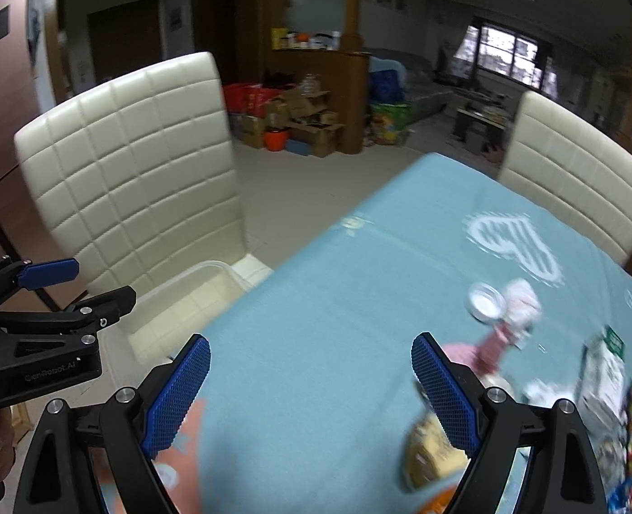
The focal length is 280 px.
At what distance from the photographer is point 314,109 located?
6.385 ft

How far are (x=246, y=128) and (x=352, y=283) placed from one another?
2.386 metres

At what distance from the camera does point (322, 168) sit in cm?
199.9

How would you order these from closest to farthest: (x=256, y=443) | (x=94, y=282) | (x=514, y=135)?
(x=256, y=443) → (x=94, y=282) → (x=514, y=135)

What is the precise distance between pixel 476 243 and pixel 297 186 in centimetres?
159.6

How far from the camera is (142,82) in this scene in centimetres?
33.2

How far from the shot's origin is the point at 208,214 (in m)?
0.550

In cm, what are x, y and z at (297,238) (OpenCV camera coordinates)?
(-9.5, -9.8, 144.6)

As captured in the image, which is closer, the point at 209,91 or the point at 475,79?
the point at 209,91

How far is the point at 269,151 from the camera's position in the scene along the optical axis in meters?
2.211

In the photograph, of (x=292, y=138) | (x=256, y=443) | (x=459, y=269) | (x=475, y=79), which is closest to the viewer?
(x=256, y=443)

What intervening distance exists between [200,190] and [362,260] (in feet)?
1.253

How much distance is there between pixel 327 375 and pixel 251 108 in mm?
2382

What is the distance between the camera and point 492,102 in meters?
3.486

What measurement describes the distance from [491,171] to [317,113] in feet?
5.709

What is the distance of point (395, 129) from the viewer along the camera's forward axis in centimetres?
227.3

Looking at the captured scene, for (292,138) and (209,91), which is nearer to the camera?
(209,91)

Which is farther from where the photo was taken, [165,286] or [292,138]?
[292,138]

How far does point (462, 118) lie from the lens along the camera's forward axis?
252.5 centimetres

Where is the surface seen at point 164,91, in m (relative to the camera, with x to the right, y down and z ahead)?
(-0.256, -0.285, 0.365)

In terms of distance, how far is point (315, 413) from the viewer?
0.175m

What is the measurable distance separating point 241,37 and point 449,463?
2.921 meters

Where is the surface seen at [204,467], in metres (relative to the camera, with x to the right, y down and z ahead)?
(-0.075, 0.142, 0.138)
